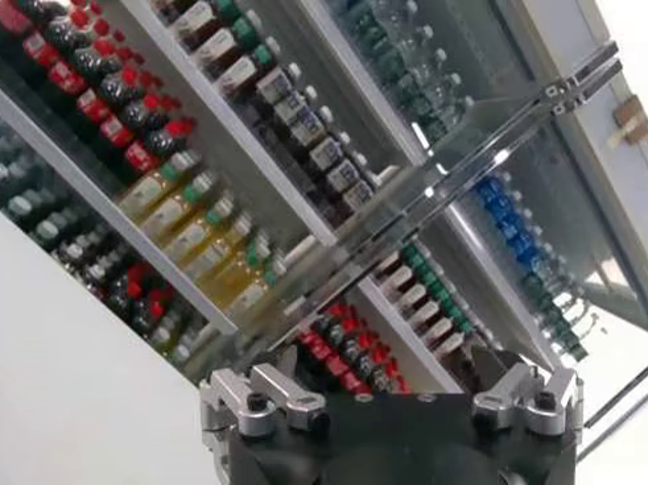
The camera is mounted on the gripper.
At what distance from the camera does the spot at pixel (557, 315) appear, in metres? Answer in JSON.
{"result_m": 1.430}
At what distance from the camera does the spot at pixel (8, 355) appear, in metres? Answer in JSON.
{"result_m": 0.417}
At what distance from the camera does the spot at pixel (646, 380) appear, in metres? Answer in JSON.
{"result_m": 1.367}
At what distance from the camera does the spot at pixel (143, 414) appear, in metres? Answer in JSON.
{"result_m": 0.509}
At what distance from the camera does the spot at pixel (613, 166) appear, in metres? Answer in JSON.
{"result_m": 1.123}
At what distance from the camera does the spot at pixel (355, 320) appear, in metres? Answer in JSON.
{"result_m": 1.422}
